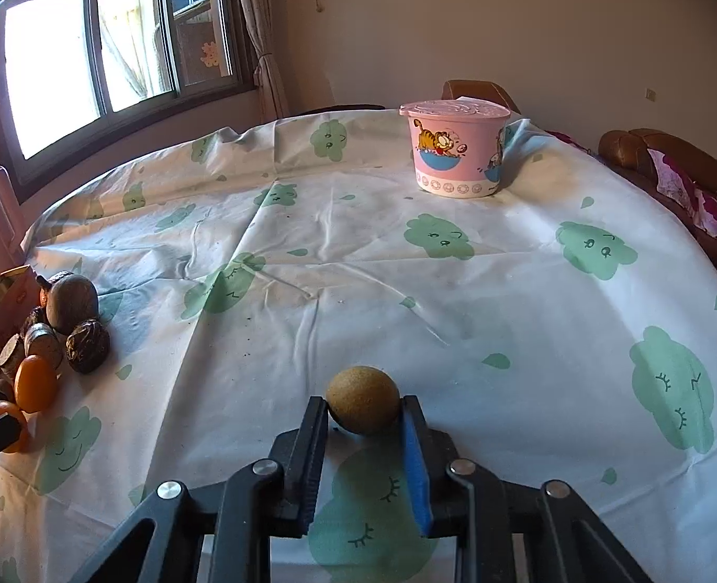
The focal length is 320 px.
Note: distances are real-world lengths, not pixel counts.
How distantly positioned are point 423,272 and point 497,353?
72 mm

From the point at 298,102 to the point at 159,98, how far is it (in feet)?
3.85

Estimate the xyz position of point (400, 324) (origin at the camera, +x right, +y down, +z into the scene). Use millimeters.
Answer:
(21, 17, 161)

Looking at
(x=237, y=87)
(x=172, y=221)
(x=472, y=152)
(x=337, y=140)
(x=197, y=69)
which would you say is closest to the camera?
(x=472, y=152)

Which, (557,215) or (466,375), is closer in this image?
(466,375)

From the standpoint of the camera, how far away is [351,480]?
102 mm

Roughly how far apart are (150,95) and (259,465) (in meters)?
2.00

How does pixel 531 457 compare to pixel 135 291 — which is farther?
pixel 135 291

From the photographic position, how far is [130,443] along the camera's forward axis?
0.11 meters

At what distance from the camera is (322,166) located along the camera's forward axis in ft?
1.14

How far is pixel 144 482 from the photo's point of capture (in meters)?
0.10

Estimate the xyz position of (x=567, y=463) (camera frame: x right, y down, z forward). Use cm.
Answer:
(8.2, 6.4, 9.2)

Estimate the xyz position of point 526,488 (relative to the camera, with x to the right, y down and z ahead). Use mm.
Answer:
(45, 51, 65)

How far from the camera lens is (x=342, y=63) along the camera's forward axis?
1.97 metres

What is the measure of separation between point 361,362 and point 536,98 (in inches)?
96.75

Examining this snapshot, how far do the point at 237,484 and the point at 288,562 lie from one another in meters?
0.05

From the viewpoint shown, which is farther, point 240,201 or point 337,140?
point 337,140

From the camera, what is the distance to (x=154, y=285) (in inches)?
8.14

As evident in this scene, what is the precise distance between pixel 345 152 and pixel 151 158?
0.29 meters

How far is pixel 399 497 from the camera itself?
9.6cm

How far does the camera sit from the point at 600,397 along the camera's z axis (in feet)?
0.36

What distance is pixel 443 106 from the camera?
0.859 feet

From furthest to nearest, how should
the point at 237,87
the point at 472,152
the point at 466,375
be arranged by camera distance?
1. the point at 237,87
2. the point at 472,152
3. the point at 466,375
